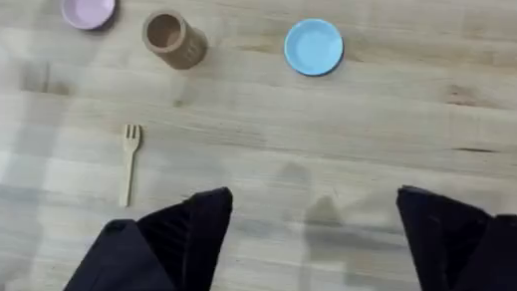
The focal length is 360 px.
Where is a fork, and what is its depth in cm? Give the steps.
Pixel: (131, 132)
Edges: (128, 203), (132, 125)
Size in pixels = sqrt((132 - 128)^2 + (203 - 125)^2) = 78 px
Physical size: about 10.8 cm
Distance = focal length * physical size / size in pixels = 360 * 10.8 / 78 = 49.8 cm
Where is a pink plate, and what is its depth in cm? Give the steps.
Pixel: (87, 11)
Edges: (63, 13), (112, 13)
Size in pixels = 112 - 63 = 49 px
Physical size: about 7.1 cm
Distance = focal length * physical size / size in pixels = 360 * 7.1 / 49 = 52.2 cm
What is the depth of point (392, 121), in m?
0.49
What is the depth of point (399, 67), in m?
0.49
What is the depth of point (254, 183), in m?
0.49
